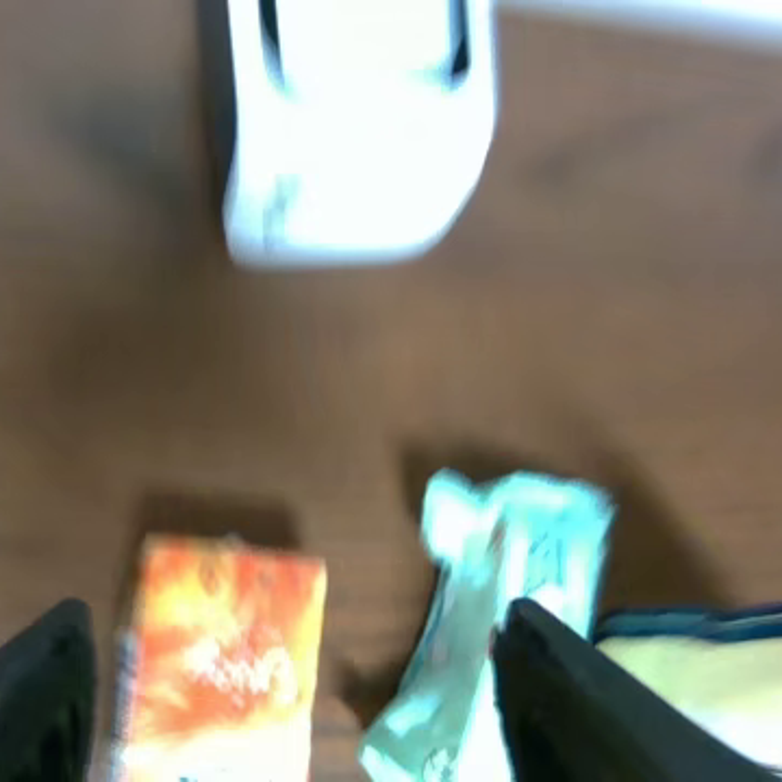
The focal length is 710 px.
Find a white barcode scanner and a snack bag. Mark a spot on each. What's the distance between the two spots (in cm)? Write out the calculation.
White barcode scanner: at (350, 83), depth ~ 21.0 cm
Snack bag: at (224, 637), depth ~ 19.1 cm
Gap in the image plane ~ 16.3 cm
Depth gap = 21.0 - 19.1 = 1.9 cm
Total distance = sqrt(gap in the image plane**2 + depth gap**2) = sqrt(16.3**2 + 1.9**2) = 16.4 cm
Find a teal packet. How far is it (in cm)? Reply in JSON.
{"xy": [513, 533], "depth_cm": 21.8}
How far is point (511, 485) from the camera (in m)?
0.235
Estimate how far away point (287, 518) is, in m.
0.236
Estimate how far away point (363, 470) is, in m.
0.249
